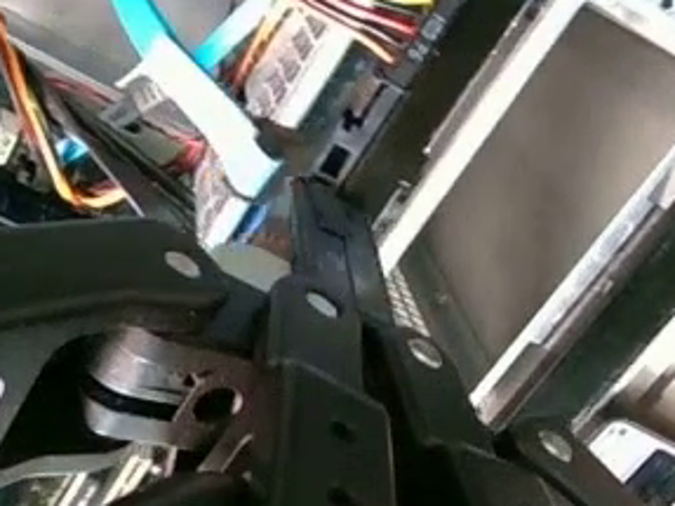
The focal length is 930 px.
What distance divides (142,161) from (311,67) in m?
0.10

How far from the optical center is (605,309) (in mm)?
231

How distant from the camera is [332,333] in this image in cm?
12.2

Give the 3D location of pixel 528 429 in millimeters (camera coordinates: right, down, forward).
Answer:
(25, 23, 123)

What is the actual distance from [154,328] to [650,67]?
21.1 centimetres

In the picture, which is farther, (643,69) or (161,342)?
(643,69)

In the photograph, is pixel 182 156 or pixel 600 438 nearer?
pixel 182 156

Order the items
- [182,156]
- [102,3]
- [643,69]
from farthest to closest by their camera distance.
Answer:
[102,3] → [182,156] → [643,69]

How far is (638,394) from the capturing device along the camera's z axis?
470 millimetres

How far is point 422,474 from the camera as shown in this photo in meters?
0.10

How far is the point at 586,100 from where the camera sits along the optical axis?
0.31 metres

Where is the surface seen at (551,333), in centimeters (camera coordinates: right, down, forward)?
(5.3, 2.0, 23.9)

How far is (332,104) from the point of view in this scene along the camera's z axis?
0.746 ft

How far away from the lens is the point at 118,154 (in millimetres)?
301

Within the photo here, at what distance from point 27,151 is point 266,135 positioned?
0.20m

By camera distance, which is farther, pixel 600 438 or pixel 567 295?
pixel 600 438

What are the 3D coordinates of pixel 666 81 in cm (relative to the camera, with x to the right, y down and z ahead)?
(9.0, -4.7, 26.9)

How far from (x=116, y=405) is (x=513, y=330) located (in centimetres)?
19.8

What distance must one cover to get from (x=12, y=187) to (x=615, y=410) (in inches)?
11.91

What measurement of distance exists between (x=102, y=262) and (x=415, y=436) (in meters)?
0.04

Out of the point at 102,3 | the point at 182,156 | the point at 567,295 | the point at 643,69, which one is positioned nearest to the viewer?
the point at 567,295

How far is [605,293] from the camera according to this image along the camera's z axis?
23.1 cm

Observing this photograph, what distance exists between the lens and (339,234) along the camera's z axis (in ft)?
0.50
